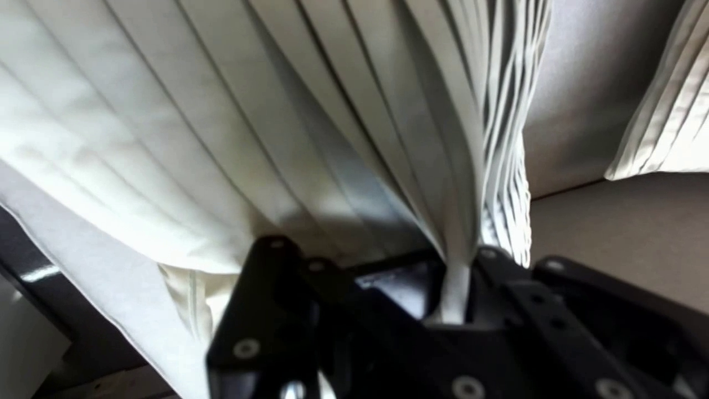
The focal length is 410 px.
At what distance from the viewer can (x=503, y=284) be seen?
0.106 metres

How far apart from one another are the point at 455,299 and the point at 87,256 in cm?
52.3

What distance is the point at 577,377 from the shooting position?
0.072m

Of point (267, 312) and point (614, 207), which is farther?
point (614, 207)

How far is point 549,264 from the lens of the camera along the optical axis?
122 mm

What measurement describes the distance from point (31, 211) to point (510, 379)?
1.785 feet

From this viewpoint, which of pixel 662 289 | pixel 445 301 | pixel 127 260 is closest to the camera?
pixel 445 301

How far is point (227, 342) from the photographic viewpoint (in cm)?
8.8

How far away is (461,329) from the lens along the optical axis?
0.088m

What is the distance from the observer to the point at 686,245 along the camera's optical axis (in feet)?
1.333

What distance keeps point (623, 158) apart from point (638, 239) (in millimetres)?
101

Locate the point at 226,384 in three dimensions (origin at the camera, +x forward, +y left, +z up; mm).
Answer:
(78, 25, -35)

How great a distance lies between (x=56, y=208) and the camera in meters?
0.451

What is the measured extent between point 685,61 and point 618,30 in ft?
0.341

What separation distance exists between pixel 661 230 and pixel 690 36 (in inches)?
7.95

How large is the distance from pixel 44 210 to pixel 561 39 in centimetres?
58.4

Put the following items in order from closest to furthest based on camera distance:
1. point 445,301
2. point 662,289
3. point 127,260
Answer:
point 445,301 → point 662,289 → point 127,260

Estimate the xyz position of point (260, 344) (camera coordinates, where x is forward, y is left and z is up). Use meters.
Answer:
(0.088, 0.021, -0.031)

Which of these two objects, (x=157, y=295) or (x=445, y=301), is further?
(x=157, y=295)

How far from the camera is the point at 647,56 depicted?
0.426 m

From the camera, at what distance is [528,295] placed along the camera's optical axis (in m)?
0.099

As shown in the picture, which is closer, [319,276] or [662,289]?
[319,276]

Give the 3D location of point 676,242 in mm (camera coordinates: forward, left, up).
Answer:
(413, -323, -42)
